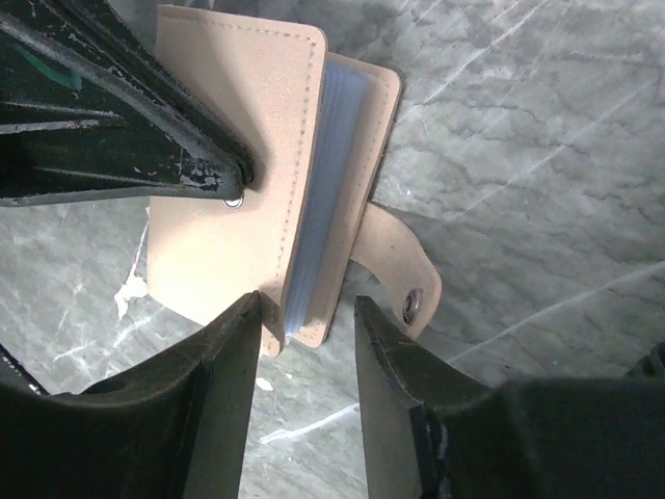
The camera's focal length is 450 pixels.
Pixel x=434, y=301 is more remote from the camera than pixel x=317, y=42 by 23 millimeters.
Between pixel x=347, y=279 and pixel x=302, y=173, the nearer to the camera turns out to be pixel x=302, y=173.
From the lens, pixel x=541, y=343 is about 141 millimeters away.
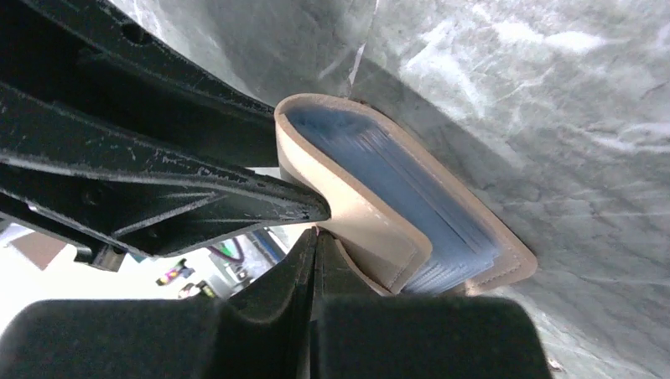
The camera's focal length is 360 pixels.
Between pixel x=92, y=225 and pixel x=492, y=200, the nearer to the camera turns out to be pixel x=492, y=200.
From the lens, pixel x=515, y=95 is about 77 millimeters away.
